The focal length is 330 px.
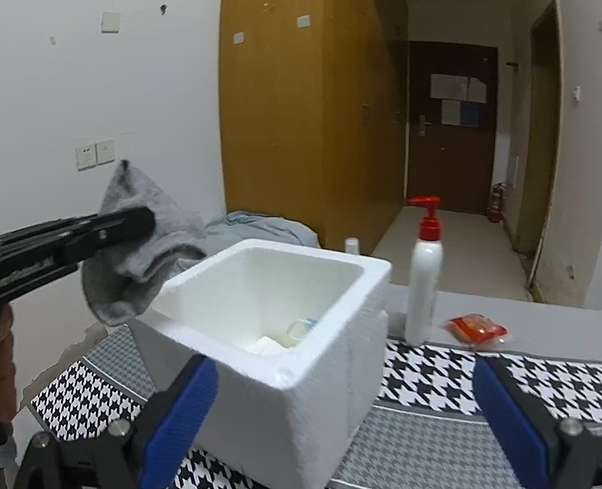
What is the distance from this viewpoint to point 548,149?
196.8 centimetres

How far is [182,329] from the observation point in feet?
0.69

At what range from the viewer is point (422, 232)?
0.38 metres

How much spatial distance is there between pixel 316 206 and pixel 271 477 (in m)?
1.39

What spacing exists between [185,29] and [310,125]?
0.80m

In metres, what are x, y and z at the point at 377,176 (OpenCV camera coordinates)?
(0.585, -0.533, 2.442)

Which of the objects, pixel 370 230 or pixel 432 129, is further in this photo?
pixel 432 129

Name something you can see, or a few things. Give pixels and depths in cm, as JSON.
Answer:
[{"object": "box", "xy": [285, 337], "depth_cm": 37.3}, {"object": "red packet", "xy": [476, 329], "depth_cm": 39.0}, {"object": "houndstooth cloth", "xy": [449, 436], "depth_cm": 26.5}, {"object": "pump bottle", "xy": [423, 286], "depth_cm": 37.7}, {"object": "sock", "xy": [142, 254], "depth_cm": 18.4}]

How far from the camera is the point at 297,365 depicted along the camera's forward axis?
172 mm

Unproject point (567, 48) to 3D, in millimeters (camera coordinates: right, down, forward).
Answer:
(1450, -1186, 1121)

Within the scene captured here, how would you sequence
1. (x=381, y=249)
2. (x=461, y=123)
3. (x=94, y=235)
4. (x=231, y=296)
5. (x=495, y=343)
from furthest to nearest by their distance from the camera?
(x=461, y=123)
(x=381, y=249)
(x=495, y=343)
(x=231, y=296)
(x=94, y=235)

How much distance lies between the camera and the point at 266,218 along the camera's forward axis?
1.64m

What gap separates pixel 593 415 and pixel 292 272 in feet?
1.32

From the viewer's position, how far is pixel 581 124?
1.10m

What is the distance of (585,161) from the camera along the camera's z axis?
3.537ft

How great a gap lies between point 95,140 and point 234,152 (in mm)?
778

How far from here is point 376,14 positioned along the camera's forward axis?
1.91 meters

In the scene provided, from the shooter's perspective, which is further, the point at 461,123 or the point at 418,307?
the point at 461,123
